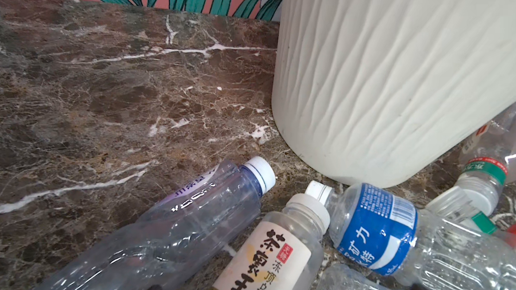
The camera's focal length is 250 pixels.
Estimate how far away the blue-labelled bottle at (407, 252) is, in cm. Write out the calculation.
True size ≈ 5.7 cm
Edges: (395, 279), (427, 210)
Size in the image = sqrt((427 - 395)^2 + (279 - 210)^2) = 76 px
Distance = focal length * true size / size in the image = 250 * 5.7 / 76 = 18.8 cm
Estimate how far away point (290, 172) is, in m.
0.276
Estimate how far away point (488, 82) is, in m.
0.158
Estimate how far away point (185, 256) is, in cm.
16.8
